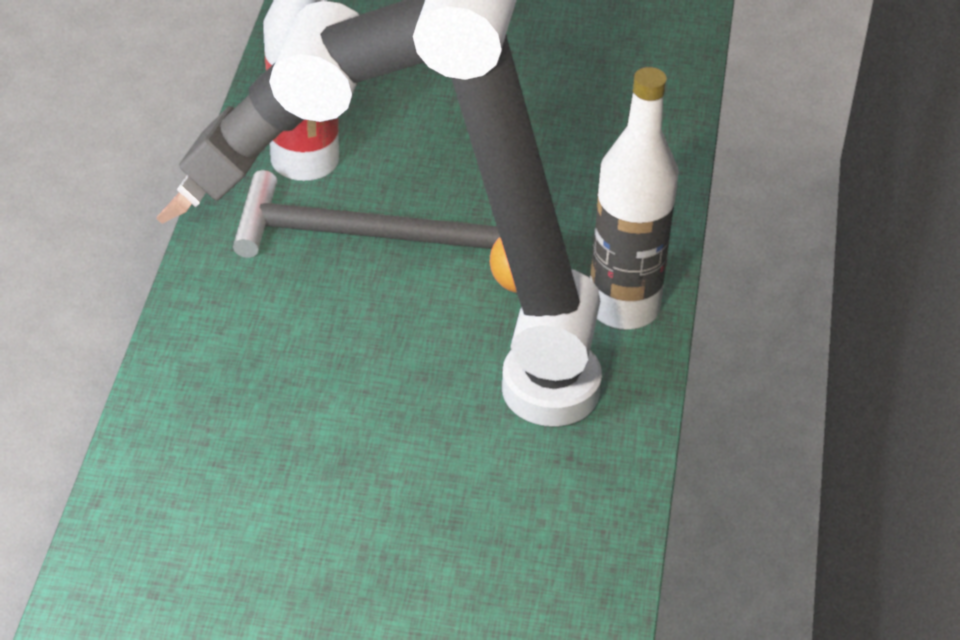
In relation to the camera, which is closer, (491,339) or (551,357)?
(551,357)

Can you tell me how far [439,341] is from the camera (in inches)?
83.24

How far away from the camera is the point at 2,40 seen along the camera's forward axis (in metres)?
3.628

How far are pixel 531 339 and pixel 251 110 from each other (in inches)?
13.41

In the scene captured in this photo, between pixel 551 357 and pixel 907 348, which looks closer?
pixel 551 357

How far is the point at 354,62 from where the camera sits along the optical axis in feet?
5.961

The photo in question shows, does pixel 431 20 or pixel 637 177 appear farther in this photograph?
pixel 637 177

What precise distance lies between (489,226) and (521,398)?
254 millimetres

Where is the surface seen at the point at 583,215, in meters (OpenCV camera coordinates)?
(0.113, -0.114, 2.255)

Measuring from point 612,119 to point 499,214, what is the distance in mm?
527

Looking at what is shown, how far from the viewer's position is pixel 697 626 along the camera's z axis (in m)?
2.788

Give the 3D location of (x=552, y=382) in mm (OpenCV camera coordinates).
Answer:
(71, 61, 2018)

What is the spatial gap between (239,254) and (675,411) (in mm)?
496

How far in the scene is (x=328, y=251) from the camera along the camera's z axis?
2203mm

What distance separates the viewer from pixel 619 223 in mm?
2036

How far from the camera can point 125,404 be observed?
204.0 cm

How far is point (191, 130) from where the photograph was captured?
11.399ft
